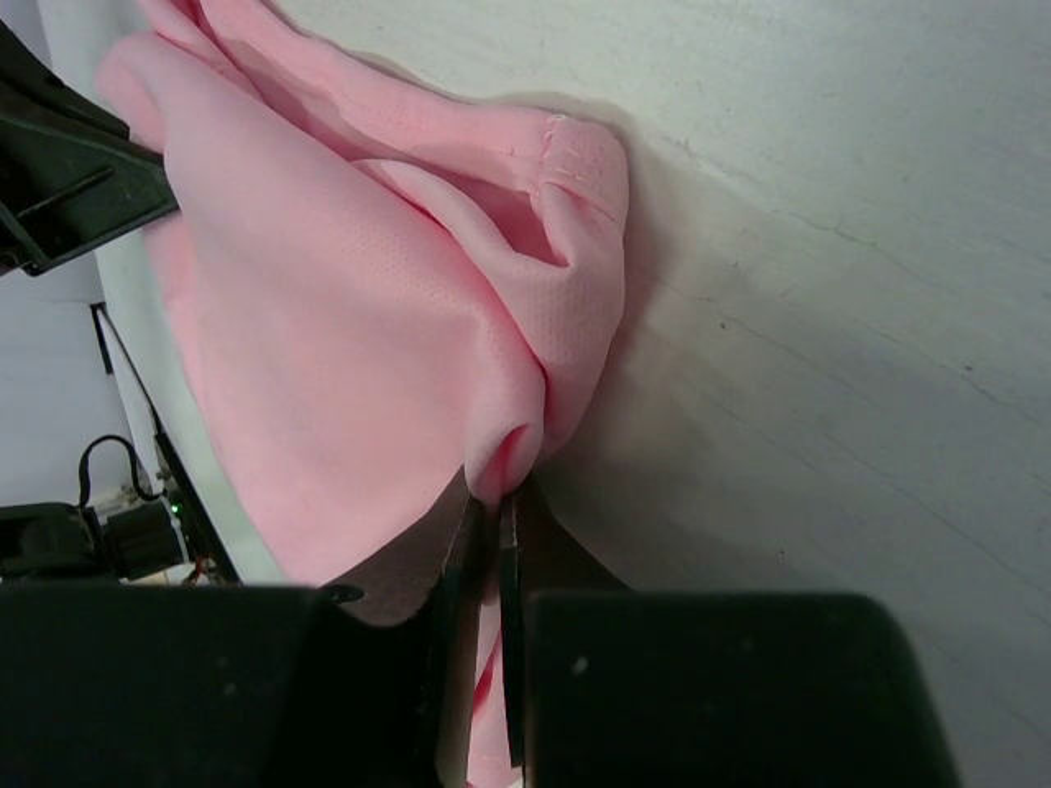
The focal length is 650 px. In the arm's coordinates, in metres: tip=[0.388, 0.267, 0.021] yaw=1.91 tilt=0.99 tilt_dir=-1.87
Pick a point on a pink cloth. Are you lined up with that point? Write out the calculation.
Pink cloth: pixel (388, 263)
Where the gripper would land if lowered vertically: (515, 469)
Gap right in the picture ≈ -0.012 m
Gap up in the picture ≈ 0.049 m
Picture right, in the arm's axes = (cos(yaw), sin(yaw)) = (cos(1.91), sin(1.91)) = (-0.333, 0.943)
Picture up, in the arm's axes = (-sin(yaw), cos(yaw)) = (-0.943, -0.333)
Move = gap right × picture right + gap up × picture up = -0.012 × (-0.333, 0.943) + 0.049 × (-0.943, -0.333) = (-0.042, -0.028) m
New position = tip + move = (0.388, 0.267) + (-0.042, -0.028) = (0.346, 0.239) m
Distance to move = √((-0.042)² + (-0.028)²) = 0.050 m
Lined up (within 0.02 m)? 0.050 ≥ 0.02, so no
